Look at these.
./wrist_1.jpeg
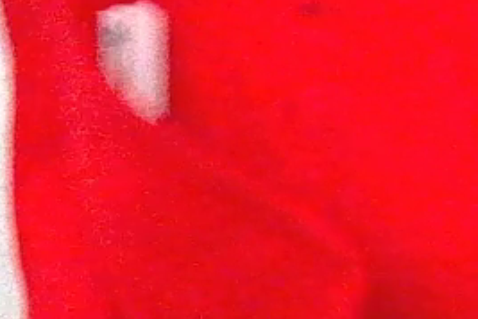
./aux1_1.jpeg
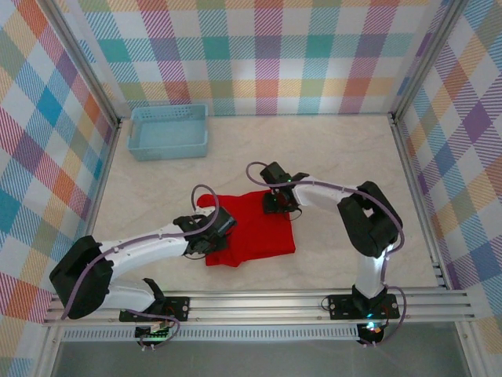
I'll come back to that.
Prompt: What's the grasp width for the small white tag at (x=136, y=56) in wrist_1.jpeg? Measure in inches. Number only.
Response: 0.4

